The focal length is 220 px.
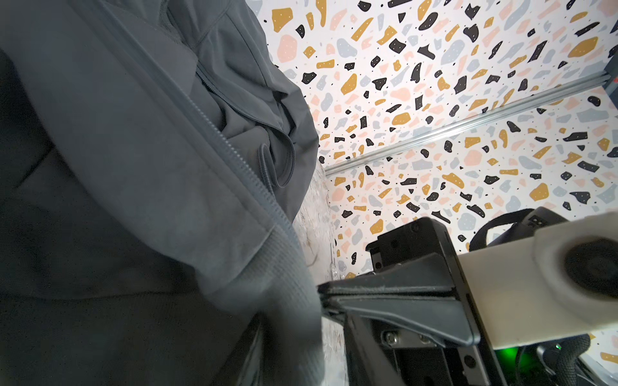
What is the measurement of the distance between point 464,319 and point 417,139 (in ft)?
2.878

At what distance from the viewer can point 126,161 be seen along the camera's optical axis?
0.081m

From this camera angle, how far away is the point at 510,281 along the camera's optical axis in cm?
11.5

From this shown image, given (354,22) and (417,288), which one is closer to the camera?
(417,288)

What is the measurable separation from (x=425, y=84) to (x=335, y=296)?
0.777 meters

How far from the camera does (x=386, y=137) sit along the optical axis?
843 mm

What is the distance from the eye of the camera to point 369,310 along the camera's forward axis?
9.9cm

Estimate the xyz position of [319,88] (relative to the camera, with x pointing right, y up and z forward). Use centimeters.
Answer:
(4.3, 32.4, 65.2)

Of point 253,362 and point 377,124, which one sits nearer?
point 253,362

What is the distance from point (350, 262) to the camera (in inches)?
31.87

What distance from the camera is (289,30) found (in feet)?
1.699

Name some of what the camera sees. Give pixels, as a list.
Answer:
- ribbed hem (284,267)

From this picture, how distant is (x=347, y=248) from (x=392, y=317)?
751mm

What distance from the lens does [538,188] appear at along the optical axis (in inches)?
27.23

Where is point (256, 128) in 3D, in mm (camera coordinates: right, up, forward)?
(-64, 91, 282)

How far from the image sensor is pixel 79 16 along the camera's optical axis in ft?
0.248

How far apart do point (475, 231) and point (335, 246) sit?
0.465 metres

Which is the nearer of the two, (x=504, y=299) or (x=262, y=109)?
(x=504, y=299)
